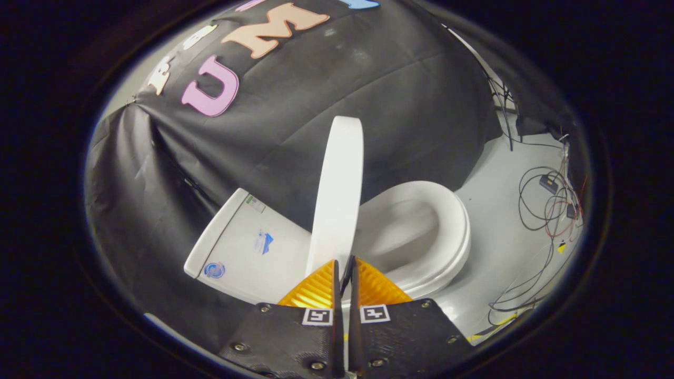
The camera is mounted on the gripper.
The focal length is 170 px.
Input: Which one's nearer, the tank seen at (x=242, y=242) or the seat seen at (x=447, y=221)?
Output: the seat
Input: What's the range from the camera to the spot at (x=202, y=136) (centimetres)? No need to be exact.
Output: around 60 cm
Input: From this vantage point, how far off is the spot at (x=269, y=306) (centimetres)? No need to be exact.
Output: around 7 cm
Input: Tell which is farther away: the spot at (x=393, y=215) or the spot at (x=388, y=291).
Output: the spot at (x=393, y=215)
